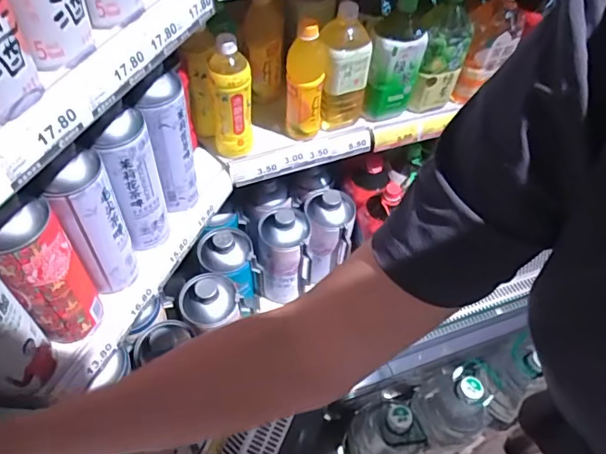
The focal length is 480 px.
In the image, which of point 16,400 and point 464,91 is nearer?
point 16,400

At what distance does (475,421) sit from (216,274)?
0.713 metres

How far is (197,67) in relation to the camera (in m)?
0.724

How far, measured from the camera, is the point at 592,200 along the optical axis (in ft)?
0.737

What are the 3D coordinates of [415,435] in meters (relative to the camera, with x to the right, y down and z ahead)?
(0.239, 0.449, 1.048)

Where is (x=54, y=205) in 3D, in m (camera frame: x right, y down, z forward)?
(-0.263, -0.022, 0.490)

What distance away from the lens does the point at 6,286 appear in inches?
18.76

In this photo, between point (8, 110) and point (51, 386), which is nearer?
point (8, 110)

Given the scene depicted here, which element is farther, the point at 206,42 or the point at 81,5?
the point at 206,42

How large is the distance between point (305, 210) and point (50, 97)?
26.78 inches

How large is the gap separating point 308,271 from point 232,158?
13.93 inches

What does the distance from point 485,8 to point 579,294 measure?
0.709m

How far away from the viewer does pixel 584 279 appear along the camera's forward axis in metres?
0.259

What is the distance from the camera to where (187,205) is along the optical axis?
747 millimetres

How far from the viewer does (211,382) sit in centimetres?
34.6

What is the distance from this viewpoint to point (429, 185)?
0.267m

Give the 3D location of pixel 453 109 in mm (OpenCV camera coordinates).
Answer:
(292, -230, 948)

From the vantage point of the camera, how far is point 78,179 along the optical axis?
0.498m

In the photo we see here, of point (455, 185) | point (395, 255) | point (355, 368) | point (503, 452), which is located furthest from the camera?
point (503, 452)

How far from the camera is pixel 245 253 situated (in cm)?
91.5

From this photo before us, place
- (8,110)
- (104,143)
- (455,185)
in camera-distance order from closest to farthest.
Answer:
(455,185)
(8,110)
(104,143)

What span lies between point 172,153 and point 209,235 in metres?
0.332

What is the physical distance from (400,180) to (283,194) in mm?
273
